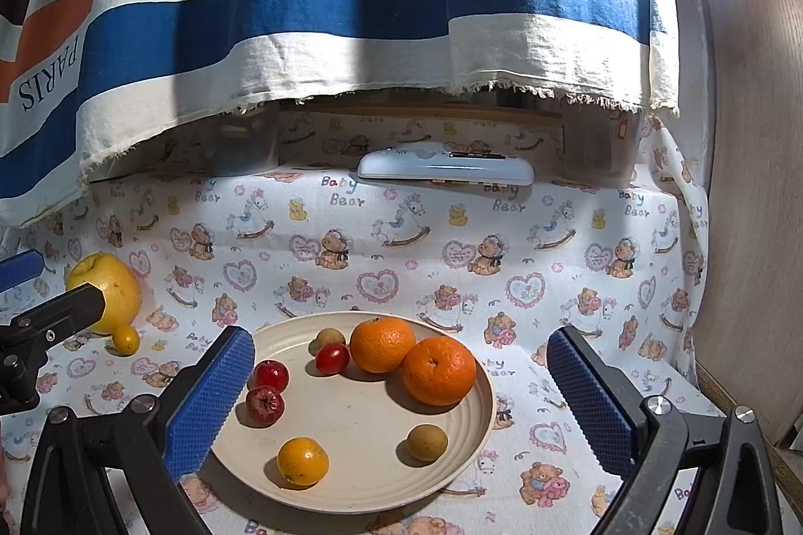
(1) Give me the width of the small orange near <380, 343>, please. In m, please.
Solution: 0.048m.
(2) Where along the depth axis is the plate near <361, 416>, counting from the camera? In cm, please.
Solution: 21.1cm.
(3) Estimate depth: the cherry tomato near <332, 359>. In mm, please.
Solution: 249mm.
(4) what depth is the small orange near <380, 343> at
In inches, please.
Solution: 9.5in.
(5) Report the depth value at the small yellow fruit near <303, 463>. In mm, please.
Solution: 148mm.
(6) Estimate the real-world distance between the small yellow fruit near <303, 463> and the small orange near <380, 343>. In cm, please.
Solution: 10.7cm.
